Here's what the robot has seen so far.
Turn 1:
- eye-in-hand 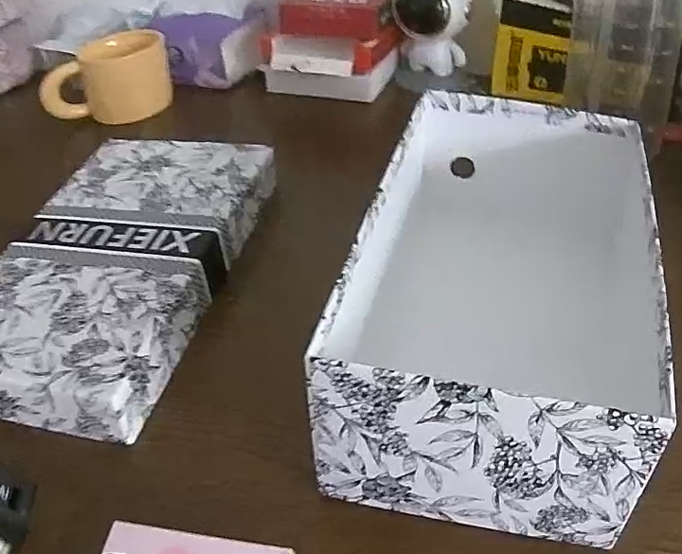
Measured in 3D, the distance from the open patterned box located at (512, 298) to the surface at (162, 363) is 21.6cm.
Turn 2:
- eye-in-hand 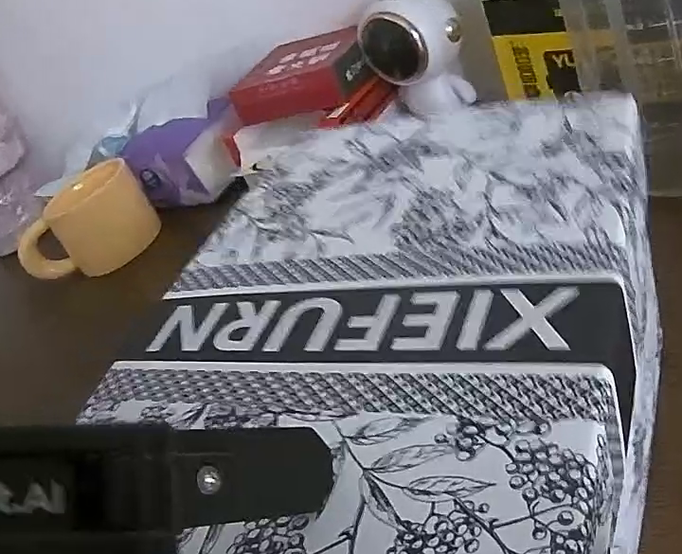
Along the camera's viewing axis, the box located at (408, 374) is 14.9cm out.
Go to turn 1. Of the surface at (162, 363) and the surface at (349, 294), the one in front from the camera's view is the surface at (349, 294).
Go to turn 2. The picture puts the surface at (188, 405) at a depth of 16.4cm.
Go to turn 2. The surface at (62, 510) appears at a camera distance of 7.7cm.
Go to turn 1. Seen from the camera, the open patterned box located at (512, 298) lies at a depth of 44.1cm.
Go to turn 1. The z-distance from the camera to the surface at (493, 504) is 30.8cm.
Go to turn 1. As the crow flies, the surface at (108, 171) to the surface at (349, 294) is 27.8cm.
